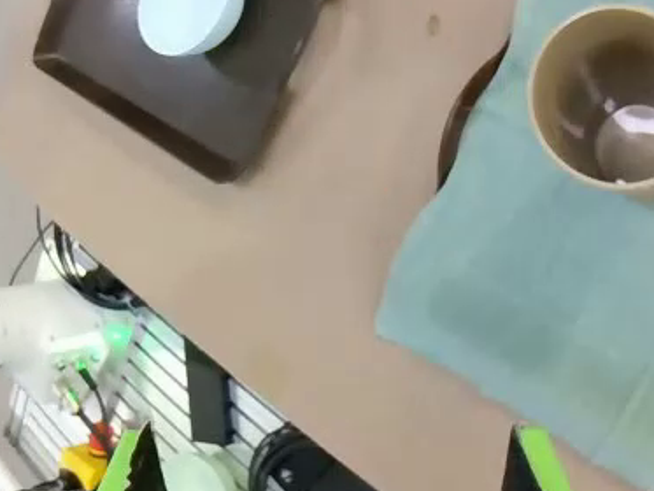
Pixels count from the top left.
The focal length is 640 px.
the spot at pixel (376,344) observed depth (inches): 20
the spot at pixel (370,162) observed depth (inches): 20
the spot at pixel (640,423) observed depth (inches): 15
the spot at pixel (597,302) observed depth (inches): 16
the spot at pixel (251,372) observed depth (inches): 23
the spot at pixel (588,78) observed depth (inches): 13
